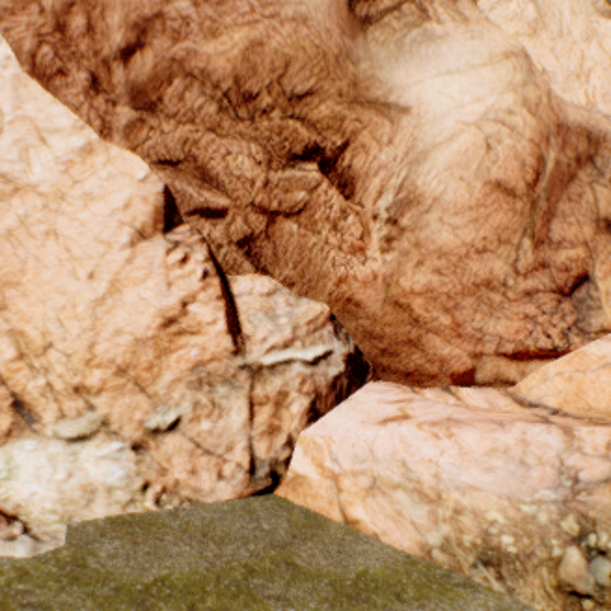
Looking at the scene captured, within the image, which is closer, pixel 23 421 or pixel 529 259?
pixel 23 421

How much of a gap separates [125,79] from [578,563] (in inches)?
464

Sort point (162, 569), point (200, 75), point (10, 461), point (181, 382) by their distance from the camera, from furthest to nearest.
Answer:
point (200, 75)
point (181, 382)
point (10, 461)
point (162, 569)

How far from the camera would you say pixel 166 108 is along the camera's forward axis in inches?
485

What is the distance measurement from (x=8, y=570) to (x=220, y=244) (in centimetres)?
767

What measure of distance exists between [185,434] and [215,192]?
5.13 meters

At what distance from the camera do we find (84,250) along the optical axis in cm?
1117

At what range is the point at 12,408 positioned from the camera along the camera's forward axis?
945cm

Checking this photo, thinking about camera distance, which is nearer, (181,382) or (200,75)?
(181,382)

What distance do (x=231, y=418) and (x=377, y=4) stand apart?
889cm

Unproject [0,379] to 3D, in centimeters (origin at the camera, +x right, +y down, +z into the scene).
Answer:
(-509, 125, 966)

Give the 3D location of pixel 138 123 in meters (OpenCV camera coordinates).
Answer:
(-3.44, -3.64, 12.51)

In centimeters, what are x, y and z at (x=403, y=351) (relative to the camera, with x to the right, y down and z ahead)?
(214, 107, 1329)

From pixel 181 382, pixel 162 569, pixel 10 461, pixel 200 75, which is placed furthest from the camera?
pixel 200 75

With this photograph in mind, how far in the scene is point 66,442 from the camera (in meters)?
9.42

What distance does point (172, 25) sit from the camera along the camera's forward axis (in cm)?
1222

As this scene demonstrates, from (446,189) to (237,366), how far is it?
5452mm

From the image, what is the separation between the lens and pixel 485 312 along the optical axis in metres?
12.9

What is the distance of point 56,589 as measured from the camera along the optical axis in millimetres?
6830

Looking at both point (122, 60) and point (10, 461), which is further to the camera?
point (122, 60)

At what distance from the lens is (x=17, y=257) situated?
11.0m

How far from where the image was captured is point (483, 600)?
840cm

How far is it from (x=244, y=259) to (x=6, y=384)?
17.8 ft
